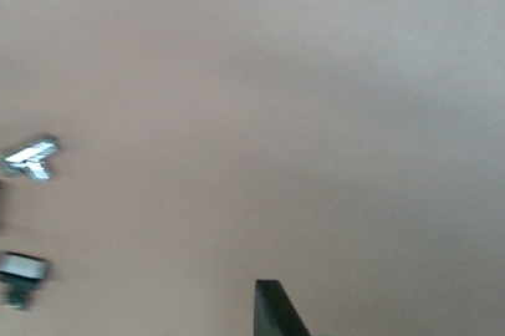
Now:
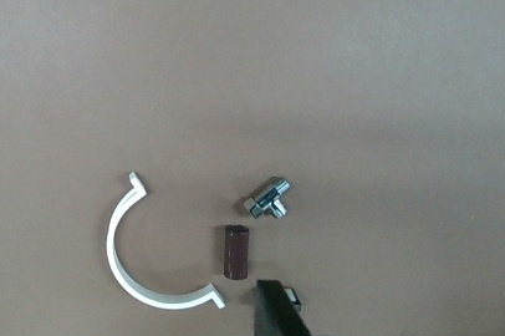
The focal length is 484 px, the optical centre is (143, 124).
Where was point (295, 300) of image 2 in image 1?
[46, 276]
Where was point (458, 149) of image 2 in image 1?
[275, 154]
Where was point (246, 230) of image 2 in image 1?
[0, 187]
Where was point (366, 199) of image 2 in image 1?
[152, 185]
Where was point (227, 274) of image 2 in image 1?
out of view
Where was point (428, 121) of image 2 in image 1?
[247, 111]
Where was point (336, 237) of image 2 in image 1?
[108, 218]
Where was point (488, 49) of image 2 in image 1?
[342, 40]
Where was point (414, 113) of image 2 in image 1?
[232, 98]
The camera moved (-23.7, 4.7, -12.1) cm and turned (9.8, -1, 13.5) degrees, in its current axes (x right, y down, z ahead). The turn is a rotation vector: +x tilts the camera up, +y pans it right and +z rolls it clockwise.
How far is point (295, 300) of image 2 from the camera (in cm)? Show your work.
Match in image 1: (46, 276)
Lens distortion: small
With the camera's turn undone = (46, 276) rotated by (-9.8, 1, -13.5) degrees = (99, 391)
Parallax in x = 99 - 295 = -196 px
Pixels from centre = 99 - 143 = -44 px
Depth = (focal length · move right - pixels from centre · move ahead) / parallax = (484 · (-23.7) - (-44) · (-12.1)) / (-196) = (-11470.8 - 532.4) / (-196) = -12003.2 / (-196) = 61.2 cm
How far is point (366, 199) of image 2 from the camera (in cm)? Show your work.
Match in image 1: (152, 185)
Lens distortion: small
With the camera's turn undone = (152, 185) rotated by (-9.8, 1, -13.5) degrees = (185, 266)
Parallax in x = 185 - 366 = -181 px
Pixels from centre = 185 - 143 = 42 px
Depth = (focal length · move right - pixels from centre · move ahead) / parallax = (484 · (-23.7) - 42 · (-12.1)) / (-181) = (-11470.8 - (-508.2)) / (-181) = -10962.6 / (-181) = 60.6 cm
